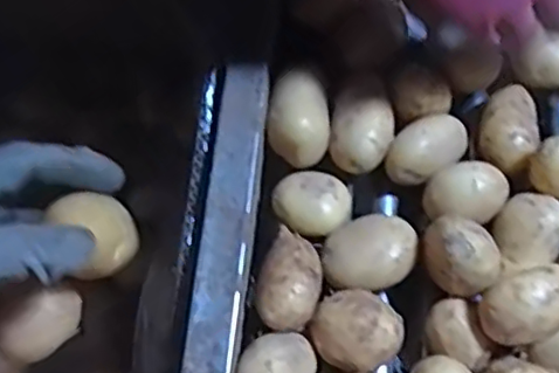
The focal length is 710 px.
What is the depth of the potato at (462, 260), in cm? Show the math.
Edge pixels: (460, 216), (460, 296)
Real span ≈ 4.6 cm
Span in the image = 296 - 216 = 80 px
Depth = focal length × real span / span in the image = 710 × 4.6 / 80 = 40.8 cm
